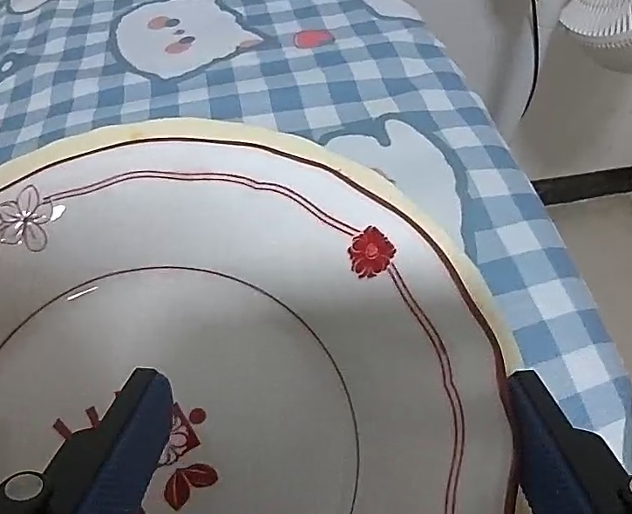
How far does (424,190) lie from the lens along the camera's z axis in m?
0.21

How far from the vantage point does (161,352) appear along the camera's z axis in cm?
14.7

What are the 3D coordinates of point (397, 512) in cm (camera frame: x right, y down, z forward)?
(1.8, 5.8, 11.1)

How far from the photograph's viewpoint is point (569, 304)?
0.597 ft

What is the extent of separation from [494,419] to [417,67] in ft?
0.68

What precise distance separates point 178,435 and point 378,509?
0.06m

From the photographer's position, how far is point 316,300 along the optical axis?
0.472 feet

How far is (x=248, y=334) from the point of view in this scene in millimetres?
147

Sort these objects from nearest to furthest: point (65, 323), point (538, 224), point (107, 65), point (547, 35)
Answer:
point (65, 323) → point (538, 224) → point (107, 65) → point (547, 35)

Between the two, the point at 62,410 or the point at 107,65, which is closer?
the point at 62,410

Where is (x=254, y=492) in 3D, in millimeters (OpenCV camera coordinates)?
(-16, 59, 125)

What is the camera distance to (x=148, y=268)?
156 mm

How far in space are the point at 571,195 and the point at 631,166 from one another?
6.83 inches

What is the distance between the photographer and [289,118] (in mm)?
241

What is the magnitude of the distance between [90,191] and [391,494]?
121 mm

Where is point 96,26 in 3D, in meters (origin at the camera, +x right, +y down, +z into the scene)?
(-0.142, -0.146, 0.301)

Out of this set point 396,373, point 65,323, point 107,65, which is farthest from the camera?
point 107,65

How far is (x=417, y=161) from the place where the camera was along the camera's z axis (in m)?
0.22

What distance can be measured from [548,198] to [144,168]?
1.15 m

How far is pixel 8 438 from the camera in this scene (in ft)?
0.42

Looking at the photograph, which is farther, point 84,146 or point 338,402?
point 84,146

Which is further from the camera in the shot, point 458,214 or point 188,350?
point 458,214

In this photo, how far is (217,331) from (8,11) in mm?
338
